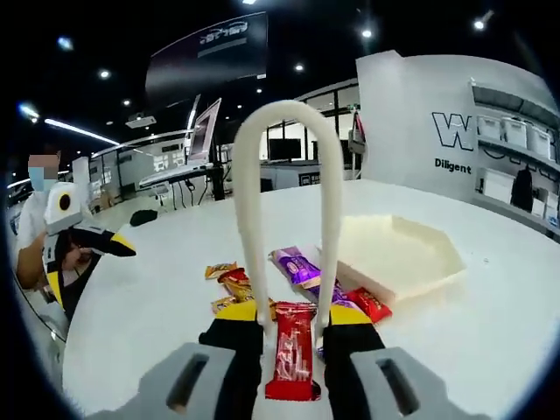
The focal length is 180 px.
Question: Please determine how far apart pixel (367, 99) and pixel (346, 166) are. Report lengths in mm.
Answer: 1178 mm

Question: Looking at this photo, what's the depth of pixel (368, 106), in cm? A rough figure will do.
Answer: 224 cm

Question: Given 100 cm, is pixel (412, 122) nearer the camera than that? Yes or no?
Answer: no

